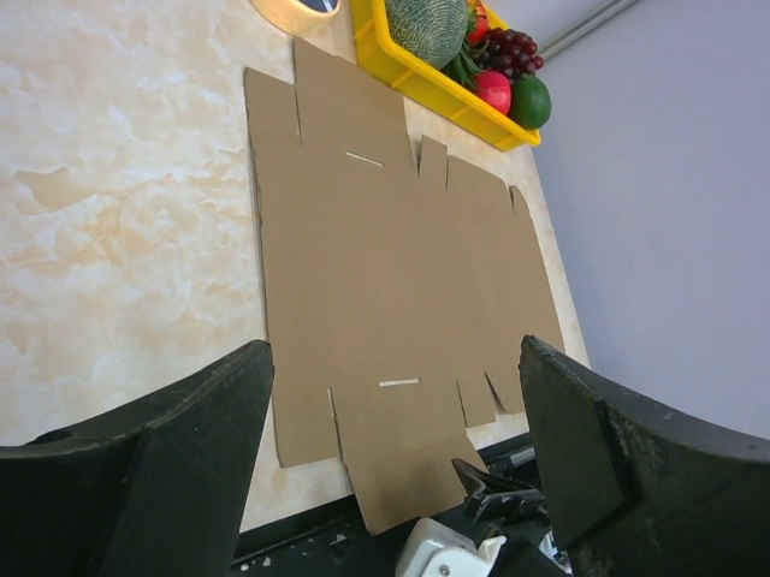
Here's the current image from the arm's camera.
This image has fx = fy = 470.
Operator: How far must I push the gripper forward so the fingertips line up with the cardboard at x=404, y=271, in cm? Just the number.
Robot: 27.9
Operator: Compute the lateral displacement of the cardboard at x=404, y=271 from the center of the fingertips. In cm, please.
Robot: 1.2 to the right
